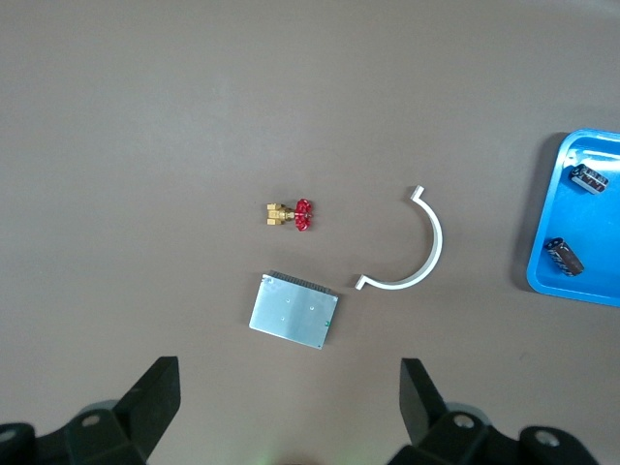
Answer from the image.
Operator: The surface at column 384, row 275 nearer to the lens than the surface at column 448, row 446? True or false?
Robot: False
